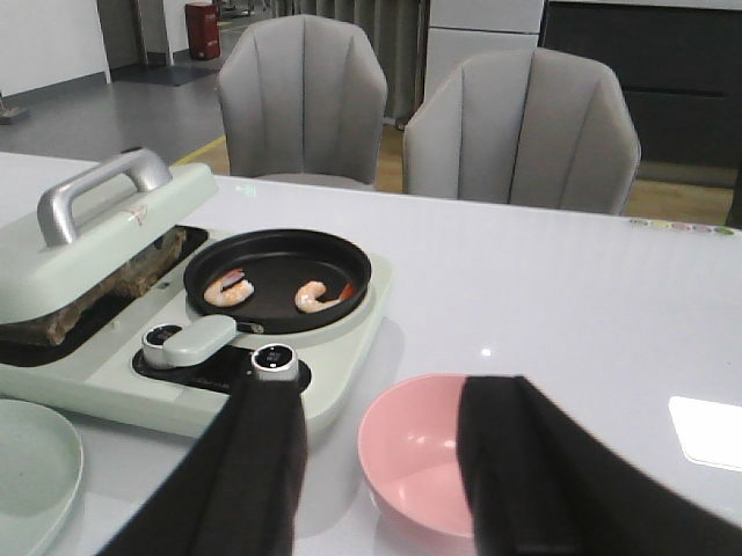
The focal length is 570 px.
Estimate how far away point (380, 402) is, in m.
0.386
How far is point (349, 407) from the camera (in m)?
0.464
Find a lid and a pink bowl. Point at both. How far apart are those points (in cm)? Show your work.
Lid: pixel (60, 249), depth ≈ 40.3 cm
Pink bowl: pixel (408, 425), depth ≈ 39.2 cm
Gap across the image ≈ 27.1 cm
Depth gap = 40.3 − 39.2 = 1.1 cm
Distance = √(gap across the image² + depth gap²) = √(27.1² + 1.1²) = 27.1 cm
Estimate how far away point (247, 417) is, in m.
0.096
